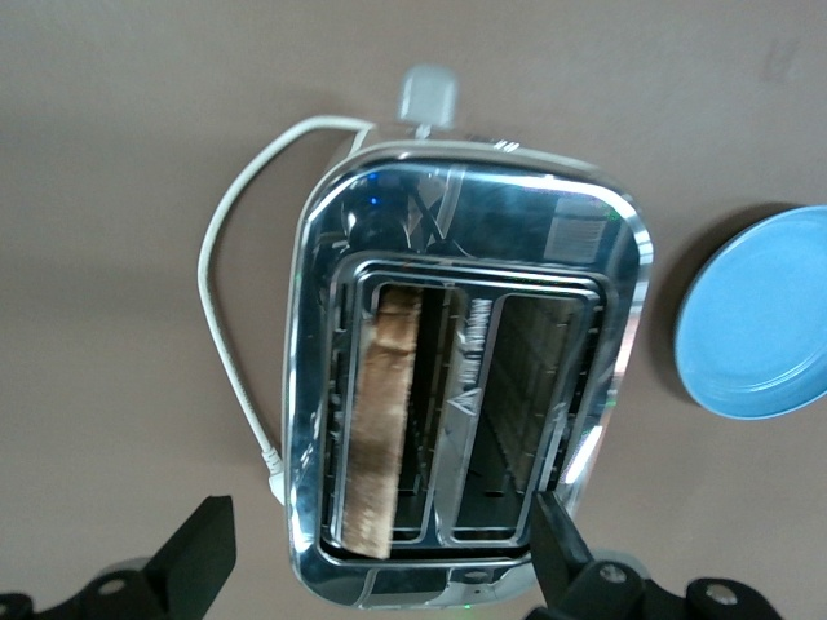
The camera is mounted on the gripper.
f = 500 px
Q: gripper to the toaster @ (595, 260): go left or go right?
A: right
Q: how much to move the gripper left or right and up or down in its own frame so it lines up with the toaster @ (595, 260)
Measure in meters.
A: 0.084 meters right and 0.081 meters up
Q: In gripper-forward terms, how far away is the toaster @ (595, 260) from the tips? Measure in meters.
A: 0.050 meters
